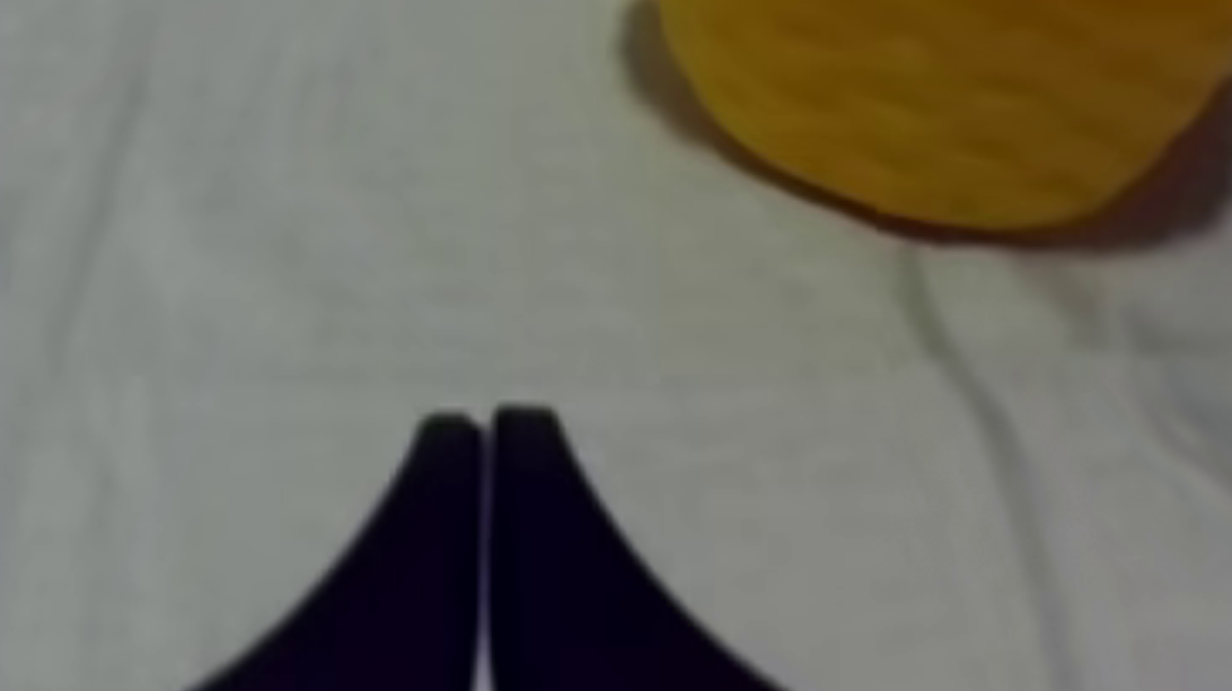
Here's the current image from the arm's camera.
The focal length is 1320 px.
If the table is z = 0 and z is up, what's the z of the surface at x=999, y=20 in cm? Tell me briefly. The surface at x=999, y=20 is 8.0cm above the table.
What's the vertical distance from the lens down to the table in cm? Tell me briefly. The camera is 25.8cm above the table.
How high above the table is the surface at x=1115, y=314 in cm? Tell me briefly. Measured up from the table, the surface at x=1115, y=314 is at 0.0cm.
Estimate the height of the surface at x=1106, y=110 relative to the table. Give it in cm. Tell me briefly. Relative to the table, the height of the surface at x=1106, y=110 is 5.4cm.
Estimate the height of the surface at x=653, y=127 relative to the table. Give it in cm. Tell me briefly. Relative to the table, the height of the surface at x=653, y=127 is 0.0cm.
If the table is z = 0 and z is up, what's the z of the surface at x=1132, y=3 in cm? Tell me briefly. Relative to the table, the height of the surface at x=1132, y=3 is 9.0cm.
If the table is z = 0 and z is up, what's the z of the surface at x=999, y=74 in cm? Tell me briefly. Relative to the table, the height of the surface at x=999, y=74 is 6.4cm.
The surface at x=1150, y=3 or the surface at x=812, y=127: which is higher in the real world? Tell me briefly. The one that's higher is the surface at x=1150, y=3.
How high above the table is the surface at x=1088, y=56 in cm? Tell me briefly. The surface at x=1088, y=56 is 7.2cm above the table.
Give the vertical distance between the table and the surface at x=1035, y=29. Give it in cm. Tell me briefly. Relative to the table, the height of the surface at x=1035, y=29 is 7.9cm.
